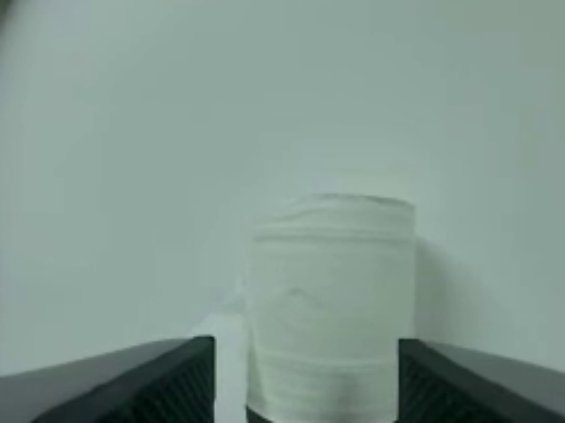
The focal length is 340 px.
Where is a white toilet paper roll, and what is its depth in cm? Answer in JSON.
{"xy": [333, 264], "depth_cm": 14.0}
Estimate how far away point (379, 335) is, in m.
0.138
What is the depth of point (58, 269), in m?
0.461
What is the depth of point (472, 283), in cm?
17.6
